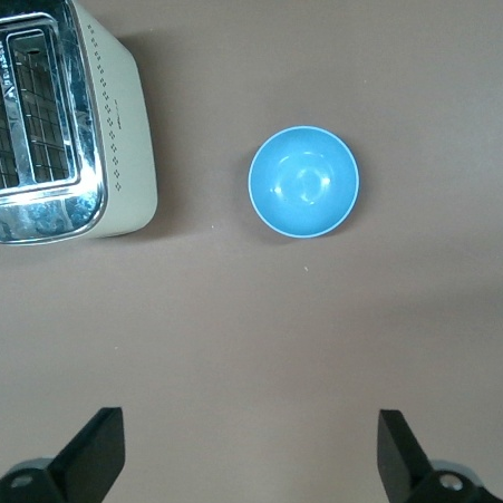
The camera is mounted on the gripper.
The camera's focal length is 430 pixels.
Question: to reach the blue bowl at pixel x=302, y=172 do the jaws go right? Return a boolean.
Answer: True

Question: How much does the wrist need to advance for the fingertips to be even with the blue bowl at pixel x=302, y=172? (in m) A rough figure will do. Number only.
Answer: 0.41

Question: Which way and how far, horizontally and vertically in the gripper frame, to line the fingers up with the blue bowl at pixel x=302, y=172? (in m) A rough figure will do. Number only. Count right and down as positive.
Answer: [0.04, -0.16]

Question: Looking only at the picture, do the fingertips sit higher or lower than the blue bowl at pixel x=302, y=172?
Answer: Lower

